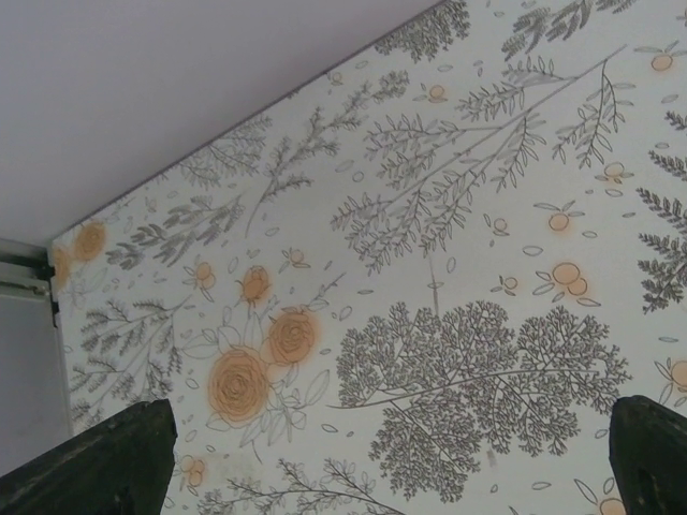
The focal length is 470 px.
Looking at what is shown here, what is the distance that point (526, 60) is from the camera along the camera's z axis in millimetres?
230

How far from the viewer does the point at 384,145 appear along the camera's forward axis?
0.830 ft

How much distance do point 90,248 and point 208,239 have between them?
10.0 centimetres

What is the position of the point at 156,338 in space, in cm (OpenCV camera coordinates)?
(-11.2, 4.9, 28.9)

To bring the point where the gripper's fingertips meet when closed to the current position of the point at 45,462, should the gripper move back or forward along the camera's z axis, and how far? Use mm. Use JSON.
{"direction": "back", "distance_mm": 24}

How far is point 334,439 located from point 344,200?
12.4cm

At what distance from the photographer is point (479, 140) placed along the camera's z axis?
231 mm

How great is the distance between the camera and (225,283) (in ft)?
0.91

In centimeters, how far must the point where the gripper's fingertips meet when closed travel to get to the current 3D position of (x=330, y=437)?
14.6

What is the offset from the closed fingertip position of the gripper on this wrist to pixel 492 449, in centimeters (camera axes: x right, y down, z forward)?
(5.5, 4.9, 10.3)

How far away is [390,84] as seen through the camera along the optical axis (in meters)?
0.26

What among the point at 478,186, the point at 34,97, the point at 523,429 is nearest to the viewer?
the point at 523,429

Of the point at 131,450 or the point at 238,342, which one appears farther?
the point at 238,342

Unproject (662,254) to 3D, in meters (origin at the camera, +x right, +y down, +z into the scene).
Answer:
(0.135, -0.001, 0.185)

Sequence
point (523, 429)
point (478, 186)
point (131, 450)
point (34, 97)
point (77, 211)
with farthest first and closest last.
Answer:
1. point (77, 211)
2. point (34, 97)
3. point (478, 186)
4. point (523, 429)
5. point (131, 450)

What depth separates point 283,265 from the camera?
0.862ft

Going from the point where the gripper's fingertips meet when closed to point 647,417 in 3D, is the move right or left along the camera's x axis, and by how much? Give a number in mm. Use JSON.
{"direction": "right", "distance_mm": 44}

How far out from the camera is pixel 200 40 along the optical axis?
0.25m

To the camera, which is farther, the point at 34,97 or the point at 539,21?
the point at 34,97

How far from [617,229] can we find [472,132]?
0.277 ft

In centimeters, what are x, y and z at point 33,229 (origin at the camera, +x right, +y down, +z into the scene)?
(-22.3, -2.1, 35.2)

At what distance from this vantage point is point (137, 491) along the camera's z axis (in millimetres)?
87

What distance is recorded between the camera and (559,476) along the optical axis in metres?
0.18

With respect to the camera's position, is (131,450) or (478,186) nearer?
(131,450)

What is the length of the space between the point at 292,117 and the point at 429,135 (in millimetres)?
89

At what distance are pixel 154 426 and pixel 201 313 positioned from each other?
0.634 ft

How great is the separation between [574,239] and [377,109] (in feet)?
0.42
